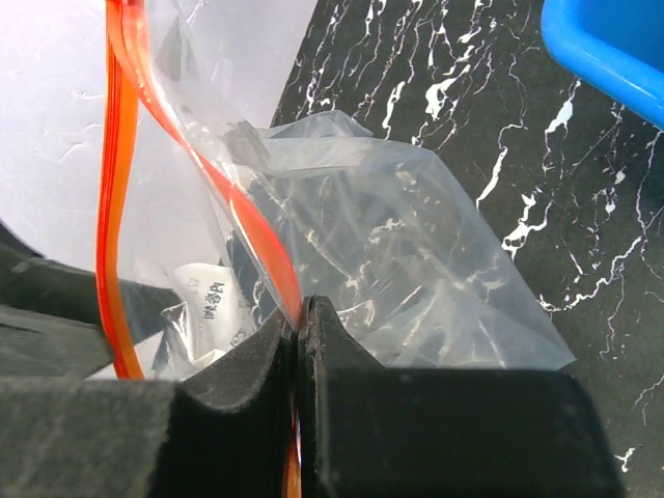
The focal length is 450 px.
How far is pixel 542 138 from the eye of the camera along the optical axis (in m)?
0.357

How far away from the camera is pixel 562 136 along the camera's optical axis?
34.6cm

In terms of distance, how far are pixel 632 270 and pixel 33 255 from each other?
0.352 m

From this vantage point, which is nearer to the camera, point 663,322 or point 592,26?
point 592,26

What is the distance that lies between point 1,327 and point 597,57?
0.268 m

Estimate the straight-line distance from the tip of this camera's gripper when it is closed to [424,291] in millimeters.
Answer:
262

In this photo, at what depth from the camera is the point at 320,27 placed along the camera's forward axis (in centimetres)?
59.3

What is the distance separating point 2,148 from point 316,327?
51.5 centimetres

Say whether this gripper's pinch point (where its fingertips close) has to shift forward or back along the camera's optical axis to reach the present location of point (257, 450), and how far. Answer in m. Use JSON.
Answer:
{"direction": "back", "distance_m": 0.082}

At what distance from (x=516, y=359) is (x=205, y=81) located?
49.0cm

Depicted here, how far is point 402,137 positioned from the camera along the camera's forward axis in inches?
17.93

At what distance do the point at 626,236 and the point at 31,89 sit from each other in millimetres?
566

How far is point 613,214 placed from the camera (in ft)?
1.019

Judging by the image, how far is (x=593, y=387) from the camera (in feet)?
0.965

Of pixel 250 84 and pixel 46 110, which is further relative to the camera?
pixel 250 84

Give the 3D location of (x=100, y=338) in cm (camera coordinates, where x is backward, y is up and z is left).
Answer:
(-13.6, -2.8, 7.1)

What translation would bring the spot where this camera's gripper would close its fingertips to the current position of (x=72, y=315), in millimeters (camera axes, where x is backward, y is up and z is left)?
(-59, -13, 112)

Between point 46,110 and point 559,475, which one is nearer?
point 559,475

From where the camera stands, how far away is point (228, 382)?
0.076 m

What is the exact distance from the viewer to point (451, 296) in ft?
1.239

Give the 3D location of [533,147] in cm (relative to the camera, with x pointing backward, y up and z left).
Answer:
(-36.0, 8.1, -16.1)

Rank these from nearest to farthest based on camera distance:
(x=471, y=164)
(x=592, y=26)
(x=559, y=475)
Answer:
(x=559, y=475) < (x=592, y=26) < (x=471, y=164)

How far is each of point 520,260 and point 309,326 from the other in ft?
0.908

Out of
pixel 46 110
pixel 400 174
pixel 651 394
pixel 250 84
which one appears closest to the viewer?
pixel 651 394

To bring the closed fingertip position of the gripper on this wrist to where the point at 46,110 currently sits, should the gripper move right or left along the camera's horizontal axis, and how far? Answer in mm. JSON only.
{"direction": "left", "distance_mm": 302}

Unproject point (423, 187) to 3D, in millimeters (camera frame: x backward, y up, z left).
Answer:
(-422, 57, -85)

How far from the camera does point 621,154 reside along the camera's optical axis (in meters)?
0.315
